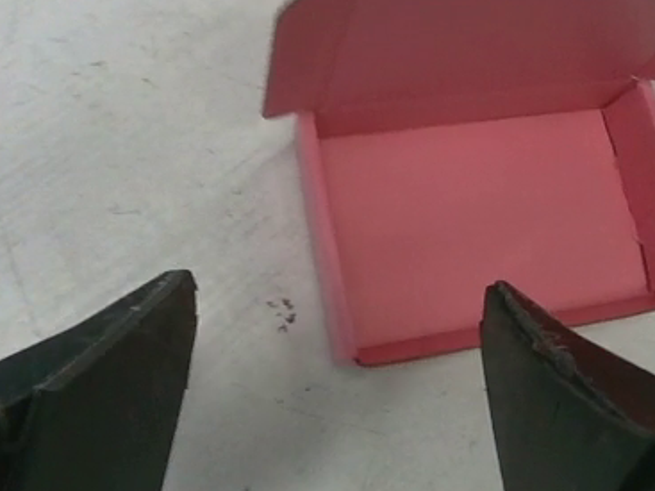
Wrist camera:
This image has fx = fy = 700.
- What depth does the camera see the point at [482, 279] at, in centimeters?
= 25.0
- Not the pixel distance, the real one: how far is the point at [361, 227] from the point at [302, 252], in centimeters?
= 2.3
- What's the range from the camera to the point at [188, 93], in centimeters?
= 24.4
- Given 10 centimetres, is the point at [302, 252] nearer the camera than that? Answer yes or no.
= no
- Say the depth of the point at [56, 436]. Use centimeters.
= 8.7
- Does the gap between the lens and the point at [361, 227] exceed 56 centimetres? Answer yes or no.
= no
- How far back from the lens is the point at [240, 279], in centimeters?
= 23.5
